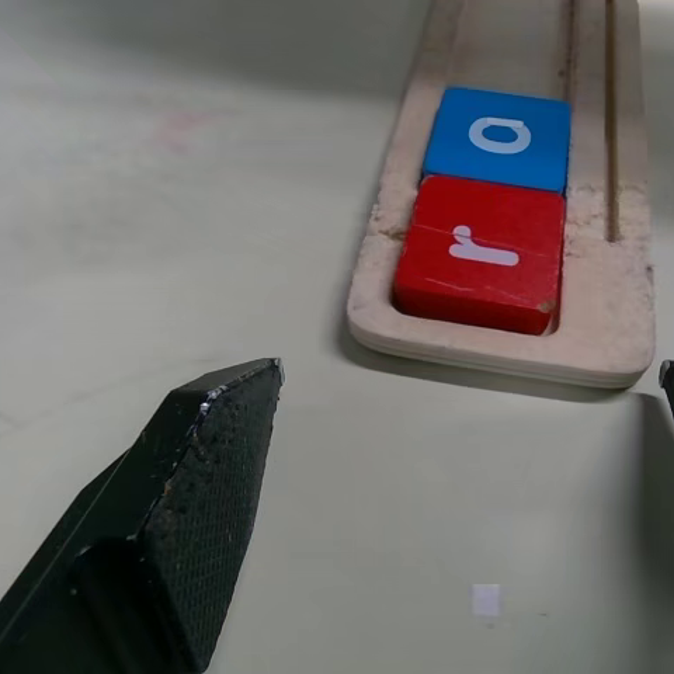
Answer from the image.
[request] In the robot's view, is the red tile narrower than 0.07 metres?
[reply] Yes
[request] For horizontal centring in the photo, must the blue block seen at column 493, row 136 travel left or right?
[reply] left
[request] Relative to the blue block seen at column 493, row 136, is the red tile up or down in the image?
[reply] down
